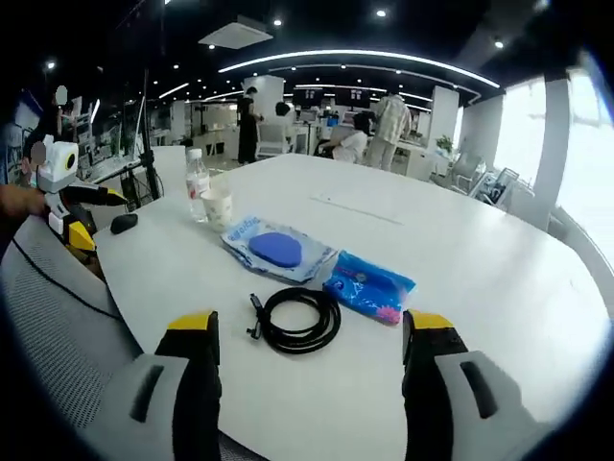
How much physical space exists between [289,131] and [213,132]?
2.81 metres

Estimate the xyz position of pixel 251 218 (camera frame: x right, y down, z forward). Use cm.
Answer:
(-12.9, -1.9, 43.9)

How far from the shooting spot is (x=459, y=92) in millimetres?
3336

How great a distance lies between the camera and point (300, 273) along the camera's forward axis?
0.33 metres

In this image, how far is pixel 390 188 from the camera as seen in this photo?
78.3cm

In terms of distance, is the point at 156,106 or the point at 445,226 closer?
the point at 445,226

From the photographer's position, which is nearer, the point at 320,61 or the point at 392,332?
the point at 392,332

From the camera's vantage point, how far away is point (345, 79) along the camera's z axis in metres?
4.55

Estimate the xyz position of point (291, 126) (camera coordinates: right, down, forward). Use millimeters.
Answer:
(-303, -1625, 2986)

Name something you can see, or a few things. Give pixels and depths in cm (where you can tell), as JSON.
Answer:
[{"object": "plastic bottle", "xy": [197, 182], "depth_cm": 40.5}, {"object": "coiled black cable", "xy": [299, 321]}, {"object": "paper cup", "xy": [217, 206], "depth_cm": 38.9}, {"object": "small blue packet", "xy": [369, 285], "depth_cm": 30.0}, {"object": "white desk", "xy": [460, 259], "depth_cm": 38.5}]

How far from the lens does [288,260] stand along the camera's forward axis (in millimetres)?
349

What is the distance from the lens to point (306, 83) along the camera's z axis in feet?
16.12

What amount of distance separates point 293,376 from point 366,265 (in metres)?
0.19

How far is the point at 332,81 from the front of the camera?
469.0cm

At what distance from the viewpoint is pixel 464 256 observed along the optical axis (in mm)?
396

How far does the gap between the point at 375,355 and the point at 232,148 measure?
4.72 meters

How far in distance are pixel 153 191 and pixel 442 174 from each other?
3.29 metres
